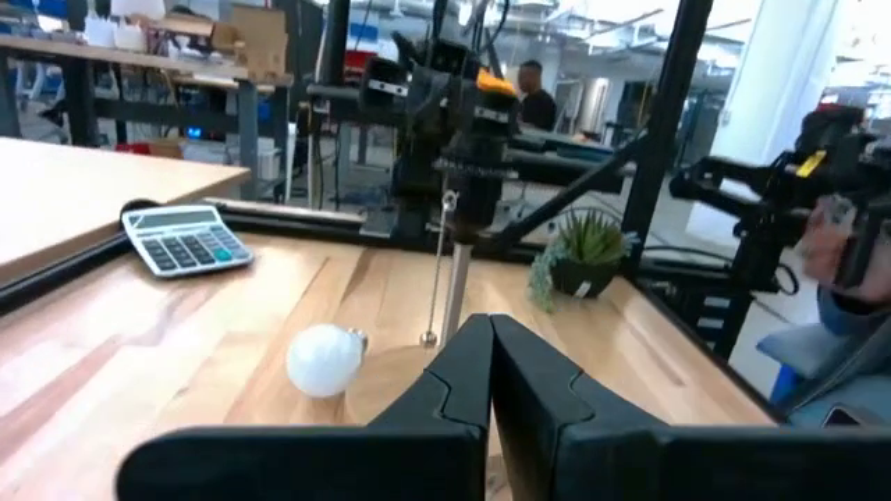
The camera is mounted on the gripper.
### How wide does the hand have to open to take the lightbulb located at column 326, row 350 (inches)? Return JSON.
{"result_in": 2.2}

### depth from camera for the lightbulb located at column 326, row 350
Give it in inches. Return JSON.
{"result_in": 13.8}

